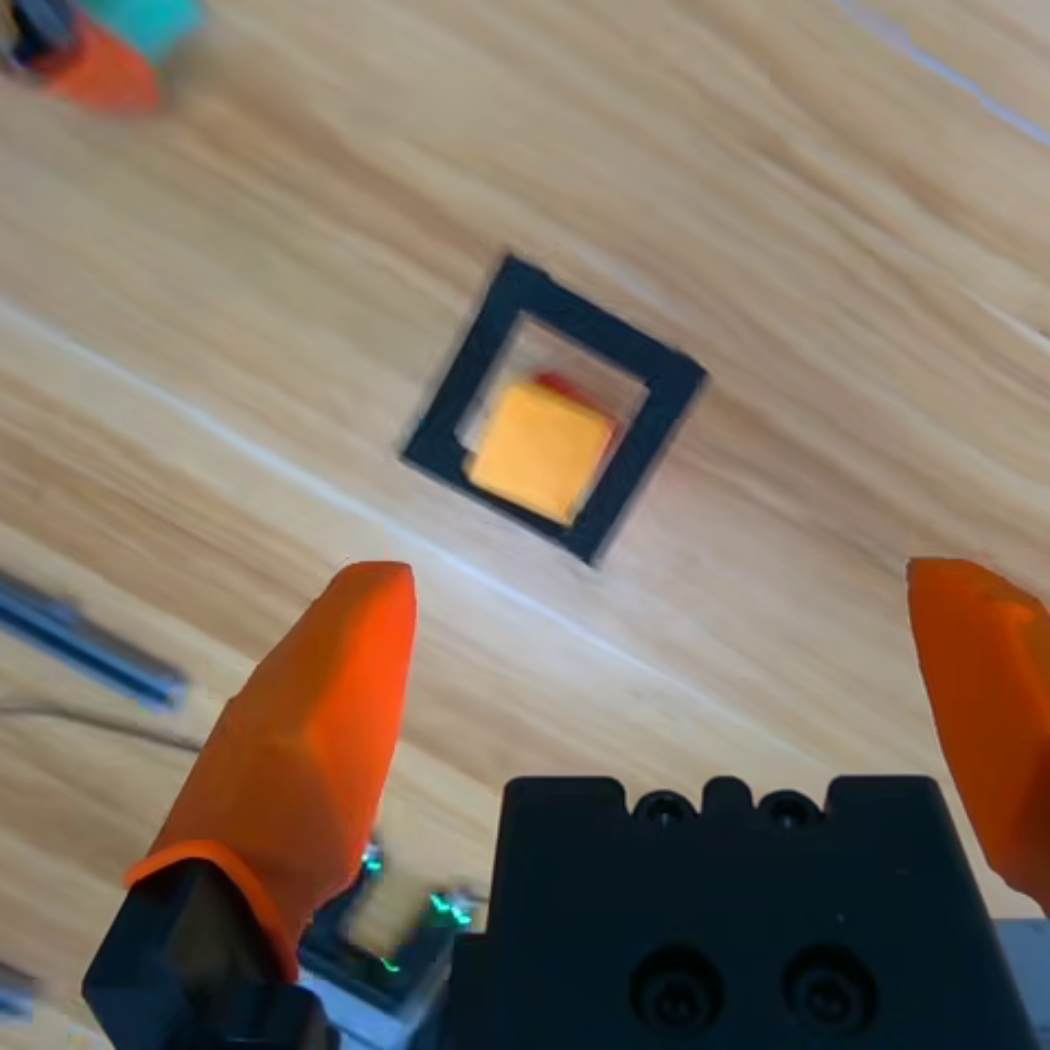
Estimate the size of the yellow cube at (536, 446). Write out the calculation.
Actual span ~ 4.2 cm
Opposite edges: (484, 423), (594, 472)
Span in pixels = sqrt((594 - 484)**2 + (472 - 423)**2) = 120 px
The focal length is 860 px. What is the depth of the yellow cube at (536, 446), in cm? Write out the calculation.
Depth = focal length * actual span / span in pixels = 860 * 4.2 / 120 = 30.1 cm
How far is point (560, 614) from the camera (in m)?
0.400
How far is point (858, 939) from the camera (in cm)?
6.8
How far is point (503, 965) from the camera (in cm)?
6.7
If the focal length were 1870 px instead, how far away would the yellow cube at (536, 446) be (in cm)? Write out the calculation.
Depth = focal length * actual span / span in pixels = 1870 * 4.2 / 120 = 65.5 cm
